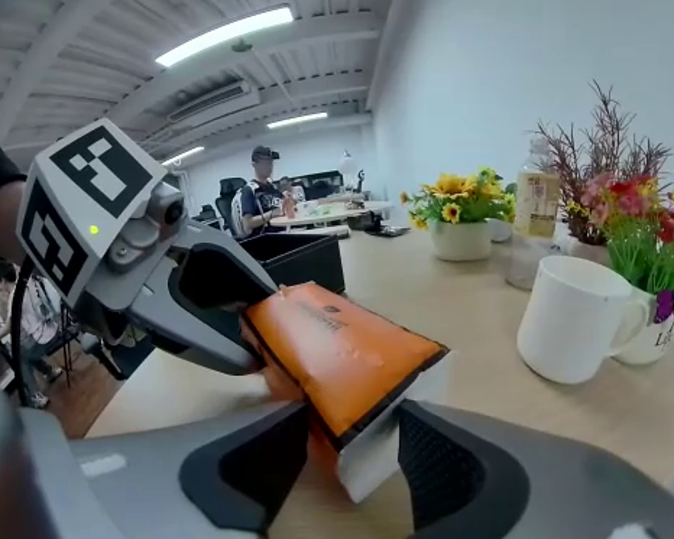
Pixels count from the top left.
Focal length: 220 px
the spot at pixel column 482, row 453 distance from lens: 4.0 cm
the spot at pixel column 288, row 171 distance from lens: 486.1 cm
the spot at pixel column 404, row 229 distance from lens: 68.2 cm
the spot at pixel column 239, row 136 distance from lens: 439.6 cm
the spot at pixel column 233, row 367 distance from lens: 13.1 cm
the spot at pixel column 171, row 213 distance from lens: 13.2 cm
